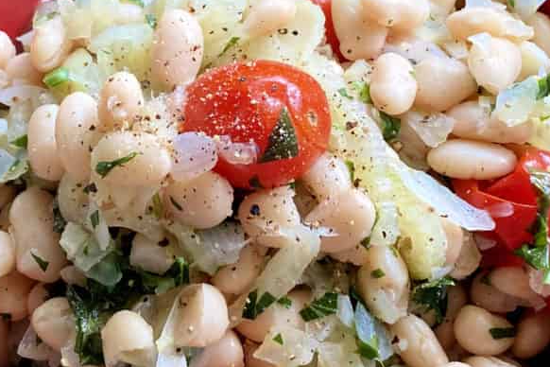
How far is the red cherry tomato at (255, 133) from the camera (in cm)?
24.0
